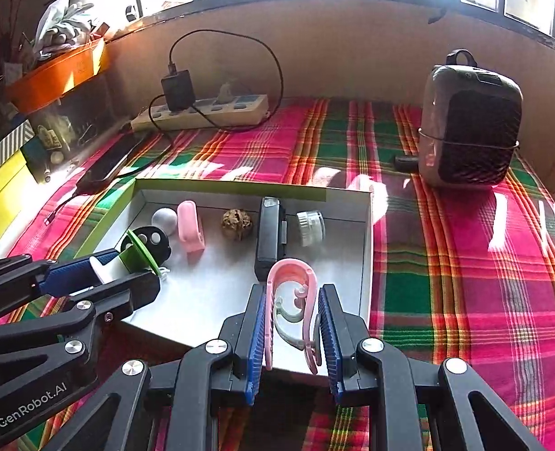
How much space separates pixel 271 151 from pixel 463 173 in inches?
9.03

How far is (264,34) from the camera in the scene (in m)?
0.402

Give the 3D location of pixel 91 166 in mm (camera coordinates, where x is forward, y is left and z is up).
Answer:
(370, 305, 95)

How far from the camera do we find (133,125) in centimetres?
44.6

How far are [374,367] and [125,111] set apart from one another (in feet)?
2.349

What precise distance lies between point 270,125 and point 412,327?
33.9cm

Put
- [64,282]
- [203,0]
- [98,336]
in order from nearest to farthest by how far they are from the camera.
[98,336], [64,282], [203,0]

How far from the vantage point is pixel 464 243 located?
0.209 meters

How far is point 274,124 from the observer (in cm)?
40.0

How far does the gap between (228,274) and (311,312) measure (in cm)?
11.9

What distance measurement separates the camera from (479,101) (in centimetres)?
18.2

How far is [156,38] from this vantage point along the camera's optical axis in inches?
17.10

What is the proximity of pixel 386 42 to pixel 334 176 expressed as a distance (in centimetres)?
28.7

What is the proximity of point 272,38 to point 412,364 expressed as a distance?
50.1 centimetres

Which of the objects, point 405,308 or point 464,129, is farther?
point 464,129

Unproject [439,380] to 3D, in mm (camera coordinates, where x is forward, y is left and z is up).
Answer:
(61, -47, -45)

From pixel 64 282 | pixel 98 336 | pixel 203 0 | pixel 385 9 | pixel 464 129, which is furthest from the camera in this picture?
pixel 203 0

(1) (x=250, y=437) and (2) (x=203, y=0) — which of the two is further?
(2) (x=203, y=0)

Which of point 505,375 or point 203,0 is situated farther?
point 203,0

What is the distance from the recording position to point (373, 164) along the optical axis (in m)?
0.304

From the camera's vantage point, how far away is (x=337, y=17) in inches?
13.89

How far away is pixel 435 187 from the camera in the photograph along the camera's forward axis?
26.5cm

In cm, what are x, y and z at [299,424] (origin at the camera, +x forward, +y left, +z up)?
(13.3, -1.2, -11.8)
